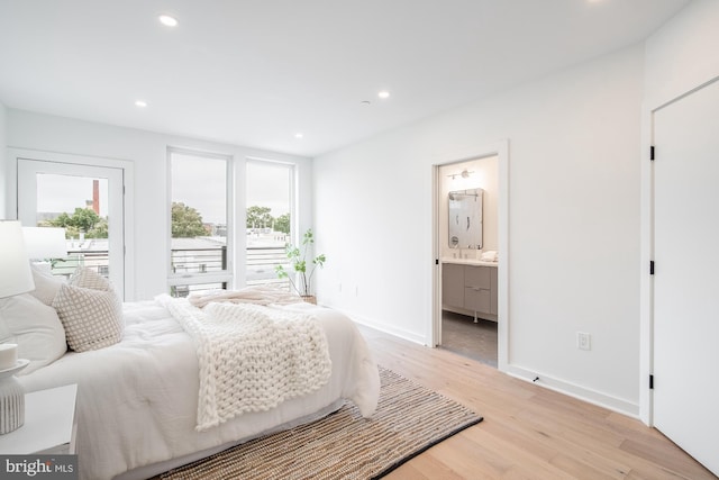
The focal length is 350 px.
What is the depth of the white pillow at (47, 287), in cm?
173.9
